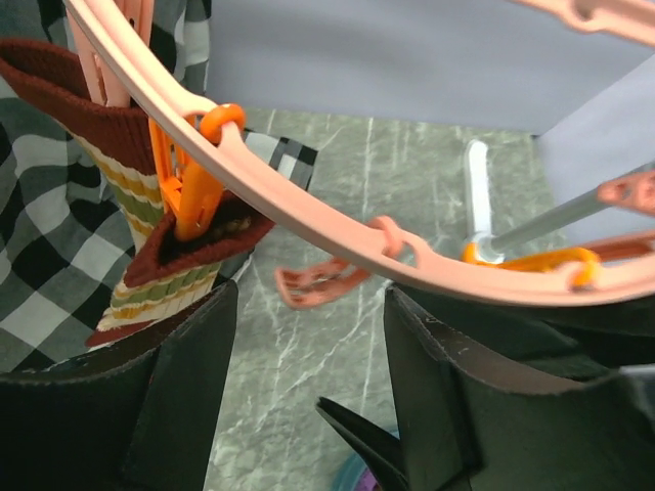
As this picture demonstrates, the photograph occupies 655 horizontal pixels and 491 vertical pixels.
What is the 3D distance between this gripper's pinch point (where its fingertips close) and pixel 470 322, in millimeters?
69

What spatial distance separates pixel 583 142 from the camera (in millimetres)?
667

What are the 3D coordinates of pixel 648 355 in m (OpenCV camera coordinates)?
(0.103, 0.034, 0.126)

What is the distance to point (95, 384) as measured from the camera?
0.057m

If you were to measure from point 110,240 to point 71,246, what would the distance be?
3.5cm

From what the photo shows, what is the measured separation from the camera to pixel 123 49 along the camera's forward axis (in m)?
0.098

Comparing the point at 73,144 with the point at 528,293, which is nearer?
the point at 528,293

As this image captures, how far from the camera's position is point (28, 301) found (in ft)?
1.217

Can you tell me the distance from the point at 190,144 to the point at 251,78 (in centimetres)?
44.2

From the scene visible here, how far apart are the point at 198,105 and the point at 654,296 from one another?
0.153 metres

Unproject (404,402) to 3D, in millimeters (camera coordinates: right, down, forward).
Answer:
(22, 44, 113)

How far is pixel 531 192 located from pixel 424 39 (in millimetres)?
339

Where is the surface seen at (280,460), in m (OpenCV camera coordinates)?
(-0.047, 0.221, 0.413)

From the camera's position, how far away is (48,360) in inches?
14.55

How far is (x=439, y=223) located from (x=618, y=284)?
0.461 metres

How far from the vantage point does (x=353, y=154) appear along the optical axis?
0.573 m

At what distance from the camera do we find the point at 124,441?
6.5 centimetres

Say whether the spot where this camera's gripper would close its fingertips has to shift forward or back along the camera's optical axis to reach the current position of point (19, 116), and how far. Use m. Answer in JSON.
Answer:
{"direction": "forward", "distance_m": 0.118}

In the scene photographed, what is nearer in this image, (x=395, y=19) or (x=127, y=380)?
(x=127, y=380)

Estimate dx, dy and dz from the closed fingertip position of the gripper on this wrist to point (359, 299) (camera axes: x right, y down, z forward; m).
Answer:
(0.048, 0.046, 0.354)

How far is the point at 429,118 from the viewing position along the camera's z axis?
637 mm

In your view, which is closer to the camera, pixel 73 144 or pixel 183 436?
pixel 183 436

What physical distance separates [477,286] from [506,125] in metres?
0.663

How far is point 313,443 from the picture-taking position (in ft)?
1.409

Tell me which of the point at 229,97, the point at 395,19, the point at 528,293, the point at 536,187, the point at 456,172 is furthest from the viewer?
the point at 536,187

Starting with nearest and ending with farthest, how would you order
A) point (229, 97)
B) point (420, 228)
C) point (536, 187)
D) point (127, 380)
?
point (127, 380) < point (229, 97) < point (420, 228) < point (536, 187)

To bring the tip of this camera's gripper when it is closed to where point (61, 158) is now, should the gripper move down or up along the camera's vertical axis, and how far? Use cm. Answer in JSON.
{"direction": "up", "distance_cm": 9.0}
